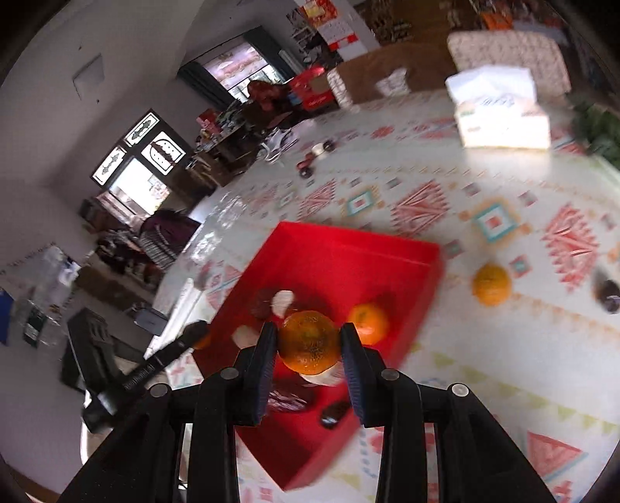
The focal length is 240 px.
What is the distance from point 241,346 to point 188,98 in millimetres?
5719

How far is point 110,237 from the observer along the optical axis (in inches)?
104.78

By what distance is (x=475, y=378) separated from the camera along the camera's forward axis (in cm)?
12.6

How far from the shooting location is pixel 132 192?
146.68 inches

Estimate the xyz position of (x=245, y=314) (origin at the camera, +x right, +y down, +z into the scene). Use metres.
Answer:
(-0.083, 0.065, 0.316)

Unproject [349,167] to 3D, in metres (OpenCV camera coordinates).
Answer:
(0.076, -0.175, 0.386)

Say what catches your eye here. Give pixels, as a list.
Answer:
- dark round fruit [607,296]

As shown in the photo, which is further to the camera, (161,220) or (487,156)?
(161,220)

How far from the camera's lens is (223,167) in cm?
390.5

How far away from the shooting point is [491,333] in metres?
0.136

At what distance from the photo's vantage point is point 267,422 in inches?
7.87

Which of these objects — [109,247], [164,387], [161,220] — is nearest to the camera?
[164,387]

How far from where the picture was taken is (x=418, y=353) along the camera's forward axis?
166mm

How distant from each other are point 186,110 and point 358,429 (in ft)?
18.830

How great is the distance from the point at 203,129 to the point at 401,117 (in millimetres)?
4565

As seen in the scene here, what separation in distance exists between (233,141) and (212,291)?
4039 millimetres

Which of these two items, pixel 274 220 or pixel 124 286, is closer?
pixel 274 220

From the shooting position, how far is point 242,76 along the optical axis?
4155 mm
